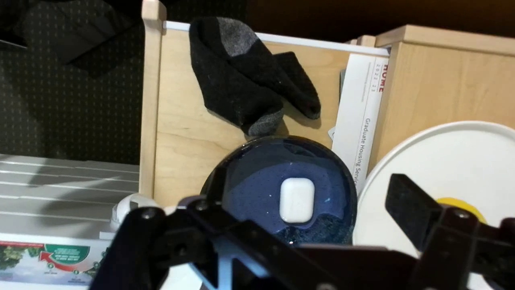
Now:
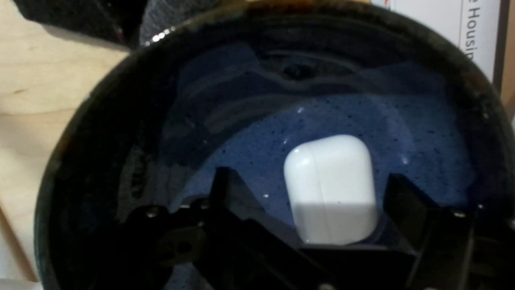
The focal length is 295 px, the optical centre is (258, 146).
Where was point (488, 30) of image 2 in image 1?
[367, 153]
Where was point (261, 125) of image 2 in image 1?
[276, 165]
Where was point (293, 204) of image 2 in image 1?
[281, 201]
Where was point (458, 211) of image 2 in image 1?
on the gripper
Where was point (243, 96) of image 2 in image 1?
[274, 154]
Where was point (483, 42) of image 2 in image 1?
[365, 157]
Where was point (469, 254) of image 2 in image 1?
on the gripper
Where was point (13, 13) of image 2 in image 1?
[198, 101]
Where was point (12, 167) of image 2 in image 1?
[168, 156]
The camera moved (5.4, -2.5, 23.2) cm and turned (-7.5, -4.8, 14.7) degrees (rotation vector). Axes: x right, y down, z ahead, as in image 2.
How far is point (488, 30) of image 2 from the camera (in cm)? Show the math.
Match in image 1: (367, 153)
Lens distortion: small
Without the rotation = (367, 153) rotated by (7.5, 4.8, -14.7) degrees = (390, 82)
Parallax in x = 390 - 488 = -98 px
Pixels from centre = 390 - 258 = 132 px
Depth = (focal length · move right - pixels from centre · move ahead) / parallax = (295 · 5.4 - 132 · 23.2) / (-98) = (1593 - 3062.4) / (-98) = -1469.4 / (-98) = 15.0 cm
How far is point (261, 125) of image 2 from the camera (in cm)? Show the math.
Match in image 1: (276, 165)
Lens distortion: small
Without the rotation = (276, 165) rotated by (7.5, 4.8, -14.7) degrees = (300, 118)
Parallax in x = 300 - 261 = 39 px
Pixels from centre = 300 - 258 = 42 px
Depth = (focal length · move right - pixels from centre · move ahead) / parallax = (295 · 5.4 - 42 · 23.2) / 39 = (1593 - 974.4) / 39 = 618.6 / 39 = 15.9 cm
